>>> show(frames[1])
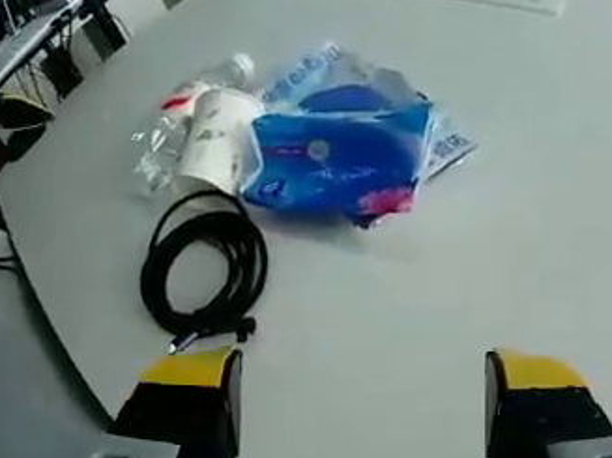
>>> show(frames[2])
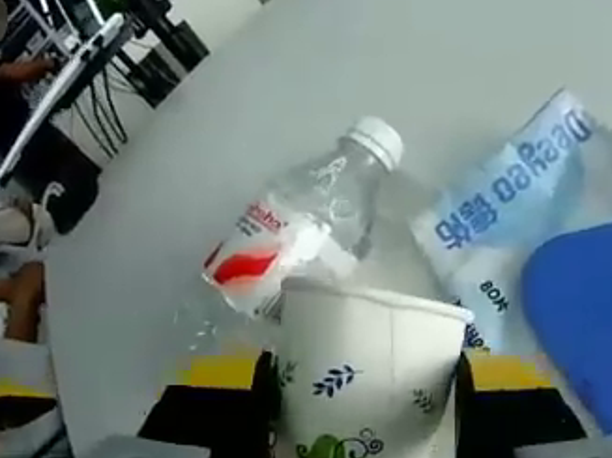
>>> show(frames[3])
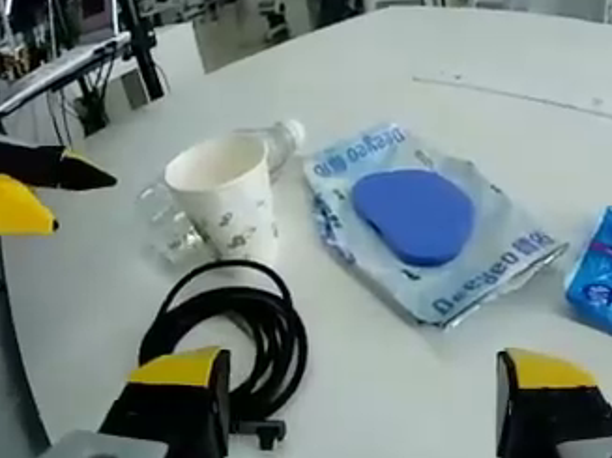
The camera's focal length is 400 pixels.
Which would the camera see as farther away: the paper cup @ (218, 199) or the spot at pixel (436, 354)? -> paper cup @ (218, 199)
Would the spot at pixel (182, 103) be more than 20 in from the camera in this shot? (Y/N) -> Y.
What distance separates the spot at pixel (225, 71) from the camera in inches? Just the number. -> 29.7
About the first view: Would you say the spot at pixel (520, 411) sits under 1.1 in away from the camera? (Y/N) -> N.
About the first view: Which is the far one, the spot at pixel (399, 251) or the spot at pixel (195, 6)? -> spot at pixel (195, 6)
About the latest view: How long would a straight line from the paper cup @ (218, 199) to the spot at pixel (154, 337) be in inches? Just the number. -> 3.9
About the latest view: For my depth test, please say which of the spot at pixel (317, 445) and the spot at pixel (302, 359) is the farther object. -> spot at pixel (302, 359)
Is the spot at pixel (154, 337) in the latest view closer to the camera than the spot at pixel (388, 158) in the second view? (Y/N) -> N.
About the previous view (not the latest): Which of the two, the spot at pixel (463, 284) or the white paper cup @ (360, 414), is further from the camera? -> spot at pixel (463, 284)
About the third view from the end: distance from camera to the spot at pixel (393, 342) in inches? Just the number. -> 8.5
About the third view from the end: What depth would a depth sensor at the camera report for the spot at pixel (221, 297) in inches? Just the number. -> 10.1
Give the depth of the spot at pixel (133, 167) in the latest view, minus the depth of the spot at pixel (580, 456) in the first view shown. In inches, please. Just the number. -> 16.9
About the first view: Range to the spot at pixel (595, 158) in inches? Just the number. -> 9.0
